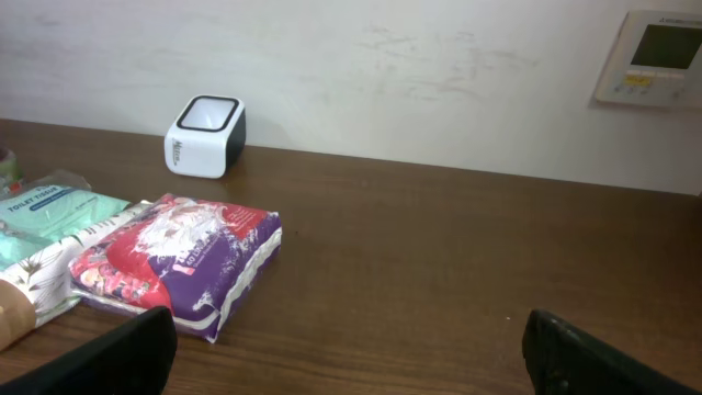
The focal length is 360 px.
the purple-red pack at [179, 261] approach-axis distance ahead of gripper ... 15cm.
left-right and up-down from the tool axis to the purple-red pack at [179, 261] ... Left 13cm, down 9cm.
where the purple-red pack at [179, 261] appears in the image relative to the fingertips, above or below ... Above.
